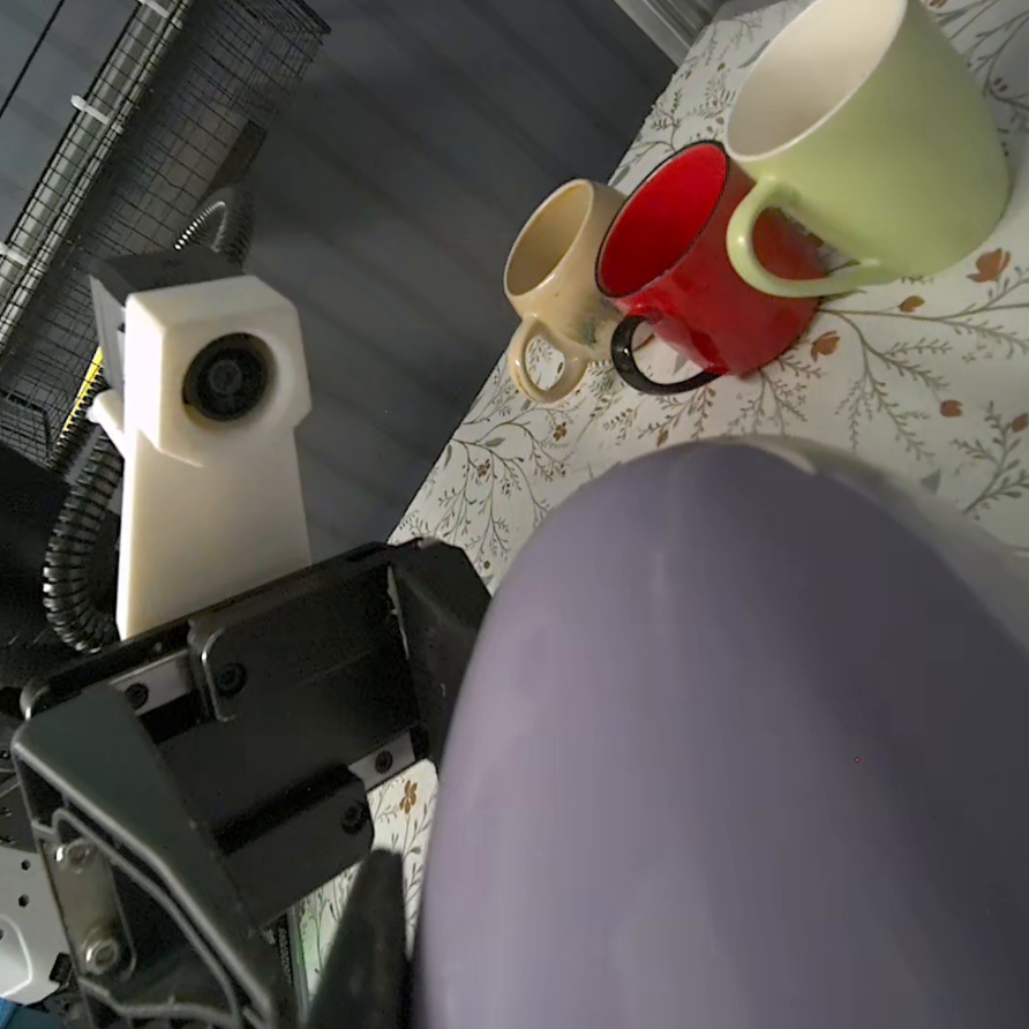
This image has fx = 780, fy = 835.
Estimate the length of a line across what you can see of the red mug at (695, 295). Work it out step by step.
True size ≈ 11.4 cm
Opposite edges: (637, 188), (739, 375)
Size in pixels = √((739 − 637)² + (375 − 188)²) = 213 px
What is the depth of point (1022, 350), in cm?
29.9
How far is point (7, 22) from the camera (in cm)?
59.2
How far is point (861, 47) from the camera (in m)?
0.34
